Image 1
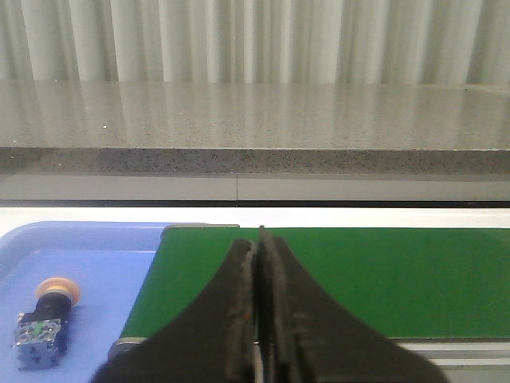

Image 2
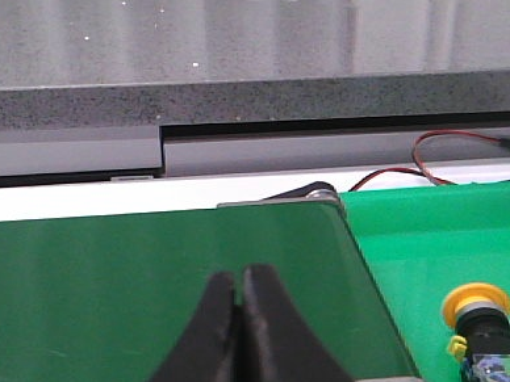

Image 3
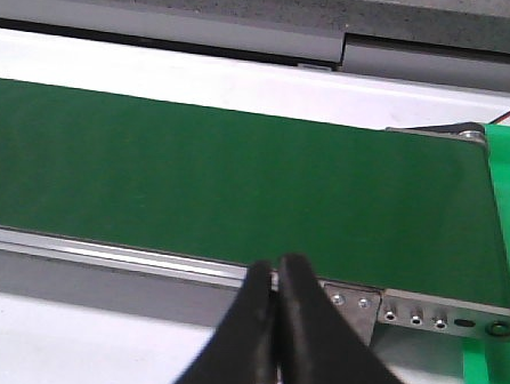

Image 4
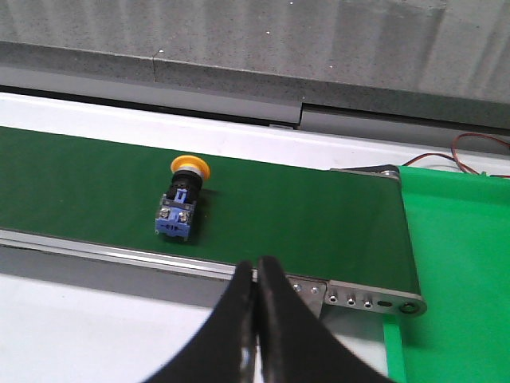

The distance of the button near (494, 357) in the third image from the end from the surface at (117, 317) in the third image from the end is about 19.6 centimetres.
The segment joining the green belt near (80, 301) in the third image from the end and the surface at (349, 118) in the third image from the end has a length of 35.0 centimetres.
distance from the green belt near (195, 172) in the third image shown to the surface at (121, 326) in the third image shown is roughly 11.7 centimetres
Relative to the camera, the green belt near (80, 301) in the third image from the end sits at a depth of 32.7 centimetres.
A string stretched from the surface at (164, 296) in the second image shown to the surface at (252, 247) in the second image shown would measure 6.2 centimetres.
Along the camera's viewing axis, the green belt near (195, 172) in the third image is 40.1 centimetres out.
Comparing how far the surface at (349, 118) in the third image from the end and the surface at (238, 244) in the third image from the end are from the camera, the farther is the surface at (349, 118) in the third image from the end.
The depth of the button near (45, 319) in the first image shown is 33.3 centimetres.
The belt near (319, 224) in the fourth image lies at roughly 38.4 centimetres from the camera.
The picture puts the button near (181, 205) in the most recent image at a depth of 34.8 centimetres.
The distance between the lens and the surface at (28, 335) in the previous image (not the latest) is 39.5 centimetres.
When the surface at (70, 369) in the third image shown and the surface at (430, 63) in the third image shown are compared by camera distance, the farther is the surface at (430, 63) in the third image shown.
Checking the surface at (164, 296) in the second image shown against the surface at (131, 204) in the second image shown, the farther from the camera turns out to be the surface at (131, 204) in the second image shown.
